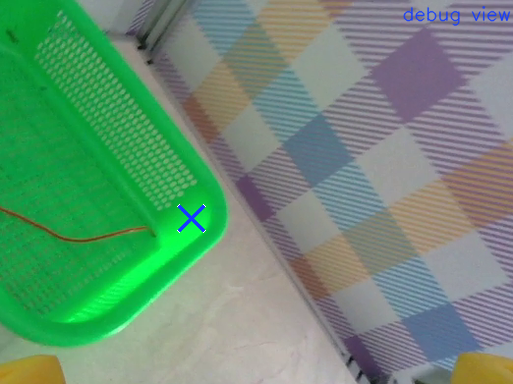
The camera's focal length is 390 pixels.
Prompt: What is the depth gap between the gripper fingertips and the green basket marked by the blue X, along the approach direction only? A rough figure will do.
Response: 14 inches

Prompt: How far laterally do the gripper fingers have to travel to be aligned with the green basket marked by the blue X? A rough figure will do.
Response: Left by 3 inches

